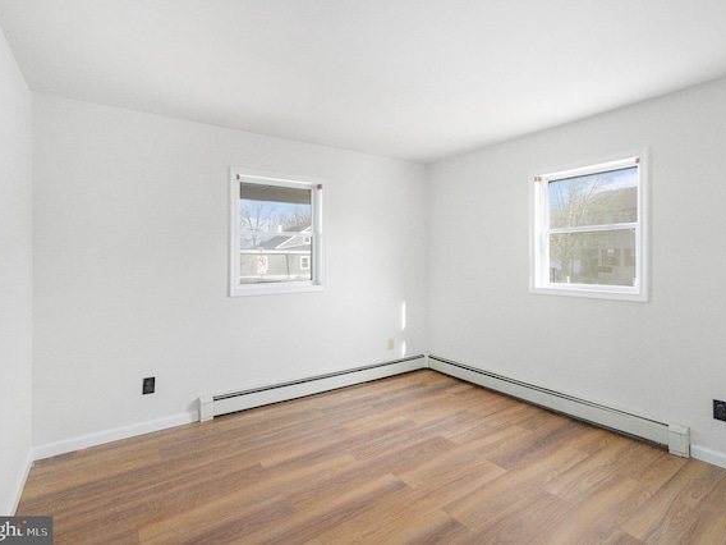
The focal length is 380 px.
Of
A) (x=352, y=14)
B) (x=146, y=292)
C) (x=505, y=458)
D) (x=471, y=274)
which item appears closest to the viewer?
(x=352, y=14)

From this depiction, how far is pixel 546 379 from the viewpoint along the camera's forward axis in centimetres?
347

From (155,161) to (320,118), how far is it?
1357 millimetres

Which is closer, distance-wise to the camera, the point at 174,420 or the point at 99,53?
the point at 99,53

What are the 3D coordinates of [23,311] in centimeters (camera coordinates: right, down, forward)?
(-207, 24, 240)

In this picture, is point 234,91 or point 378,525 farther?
point 234,91

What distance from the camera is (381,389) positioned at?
4.03 m

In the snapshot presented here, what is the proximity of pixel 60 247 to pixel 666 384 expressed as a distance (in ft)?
14.5

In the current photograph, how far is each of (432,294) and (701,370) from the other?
2645 millimetres

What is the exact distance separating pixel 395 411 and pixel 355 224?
197cm

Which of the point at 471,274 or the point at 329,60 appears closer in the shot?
the point at 329,60

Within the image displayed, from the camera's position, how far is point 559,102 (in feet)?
9.26

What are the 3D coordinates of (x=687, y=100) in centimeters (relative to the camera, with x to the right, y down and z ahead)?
(222, -118, 256)

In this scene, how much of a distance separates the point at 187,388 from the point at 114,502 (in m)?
1.10

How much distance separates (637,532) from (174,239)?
355 centimetres

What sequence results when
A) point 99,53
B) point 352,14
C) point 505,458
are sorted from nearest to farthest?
point 352,14 → point 99,53 → point 505,458

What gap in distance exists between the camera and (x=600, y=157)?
3.04 m

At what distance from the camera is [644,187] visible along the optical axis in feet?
9.06

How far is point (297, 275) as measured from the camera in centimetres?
396

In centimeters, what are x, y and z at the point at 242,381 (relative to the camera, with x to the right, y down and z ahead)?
(-110, 99, 351)

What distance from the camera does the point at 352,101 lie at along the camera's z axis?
284cm

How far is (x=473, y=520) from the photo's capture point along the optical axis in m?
1.98

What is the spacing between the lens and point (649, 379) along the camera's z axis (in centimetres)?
278
